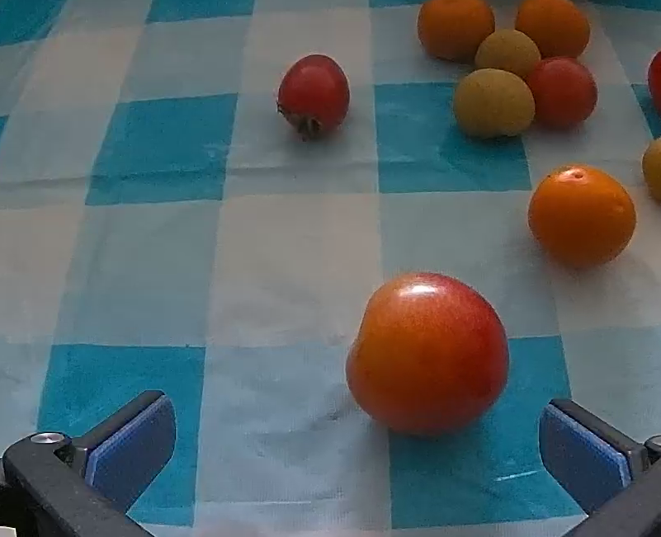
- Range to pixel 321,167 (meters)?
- Close to 0.227 m.
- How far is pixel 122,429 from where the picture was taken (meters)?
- Estimated at 0.113 m.
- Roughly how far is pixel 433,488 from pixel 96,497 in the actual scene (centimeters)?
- Around 10.8 cm.
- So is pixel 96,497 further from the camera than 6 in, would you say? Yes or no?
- no
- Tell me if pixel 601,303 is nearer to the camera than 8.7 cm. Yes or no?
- no
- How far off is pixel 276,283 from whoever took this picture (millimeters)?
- Its depth is about 203 mm.
